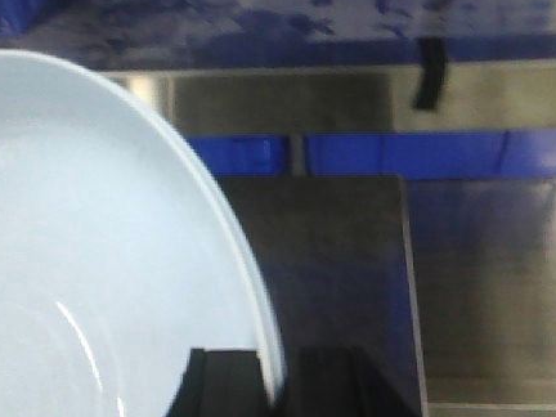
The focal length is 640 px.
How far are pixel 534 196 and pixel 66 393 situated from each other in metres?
1.013

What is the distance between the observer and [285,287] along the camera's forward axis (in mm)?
443

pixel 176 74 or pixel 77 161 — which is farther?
pixel 176 74

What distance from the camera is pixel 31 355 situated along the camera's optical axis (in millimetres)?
179

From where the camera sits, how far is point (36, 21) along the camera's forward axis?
54.7 centimetres

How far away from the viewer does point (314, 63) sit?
1.469 ft

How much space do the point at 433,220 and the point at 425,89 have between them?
24.64 inches

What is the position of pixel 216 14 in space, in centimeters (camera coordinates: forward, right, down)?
(53.1, -5.0, -15.9)

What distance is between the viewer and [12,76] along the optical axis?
6.59 inches

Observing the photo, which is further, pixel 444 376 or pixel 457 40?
pixel 444 376

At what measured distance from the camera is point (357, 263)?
1.488ft

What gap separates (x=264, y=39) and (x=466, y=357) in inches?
21.90

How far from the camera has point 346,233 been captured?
1.554ft

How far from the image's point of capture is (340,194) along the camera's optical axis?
1.649 feet

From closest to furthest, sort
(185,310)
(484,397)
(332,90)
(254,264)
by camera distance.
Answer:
(254,264) < (185,310) < (332,90) < (484,397)

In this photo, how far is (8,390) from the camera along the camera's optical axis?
177mm

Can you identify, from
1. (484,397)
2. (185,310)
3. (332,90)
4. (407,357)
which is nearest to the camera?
(185,310)

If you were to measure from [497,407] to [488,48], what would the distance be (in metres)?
0.512

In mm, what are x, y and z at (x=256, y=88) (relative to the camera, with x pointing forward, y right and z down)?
(457, -15, -85)

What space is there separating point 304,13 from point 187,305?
0.402m

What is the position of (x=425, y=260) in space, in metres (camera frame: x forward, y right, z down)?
(0.986, 0.226, 0.080)

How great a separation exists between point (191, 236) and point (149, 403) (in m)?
0.045

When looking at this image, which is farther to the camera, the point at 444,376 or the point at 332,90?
the point at 444,376
